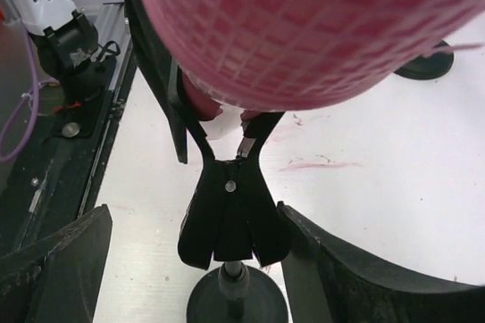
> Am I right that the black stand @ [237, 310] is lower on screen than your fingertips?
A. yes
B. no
A. yes
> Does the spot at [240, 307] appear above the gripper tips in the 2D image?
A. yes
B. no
B. no
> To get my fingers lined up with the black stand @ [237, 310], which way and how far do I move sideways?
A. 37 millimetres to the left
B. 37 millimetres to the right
B. 37 millimetres to the right
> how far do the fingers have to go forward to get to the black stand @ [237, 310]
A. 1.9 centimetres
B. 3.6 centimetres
B. 3.6 centimetres
